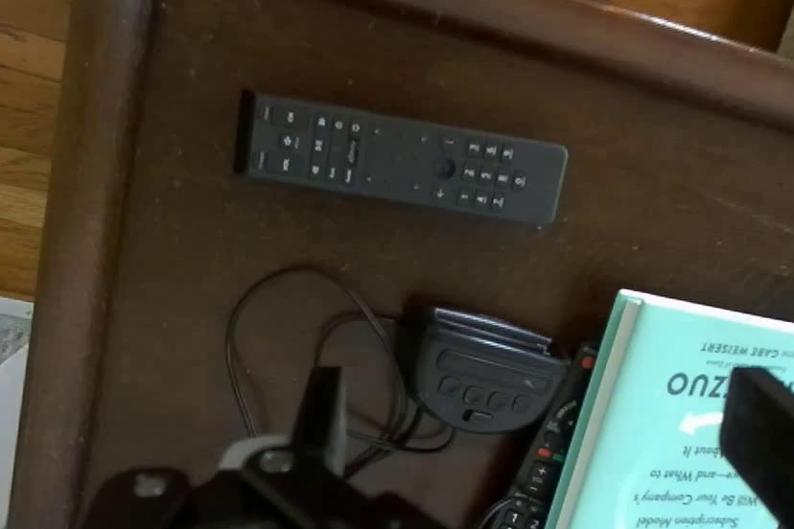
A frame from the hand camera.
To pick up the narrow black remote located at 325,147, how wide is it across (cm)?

4.4 cm

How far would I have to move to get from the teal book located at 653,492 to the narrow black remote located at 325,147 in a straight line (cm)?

27.9 cm

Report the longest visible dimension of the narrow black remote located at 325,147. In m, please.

0.177 m

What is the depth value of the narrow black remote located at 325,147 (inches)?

14.8 in

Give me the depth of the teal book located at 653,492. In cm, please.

42.4 cm

